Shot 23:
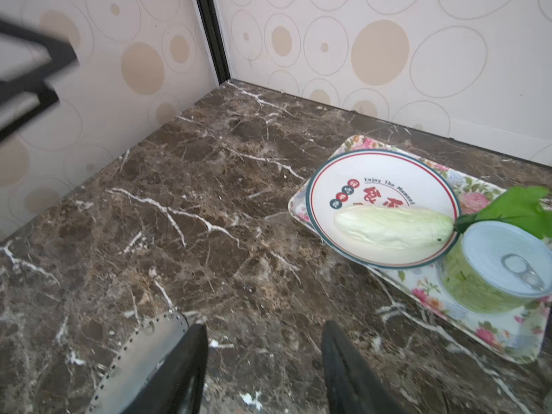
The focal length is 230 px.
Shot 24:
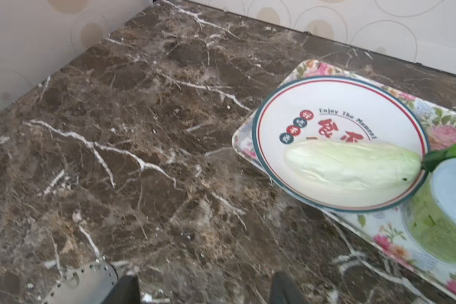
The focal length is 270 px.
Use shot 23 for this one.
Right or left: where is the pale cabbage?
right
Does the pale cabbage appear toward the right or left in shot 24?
right
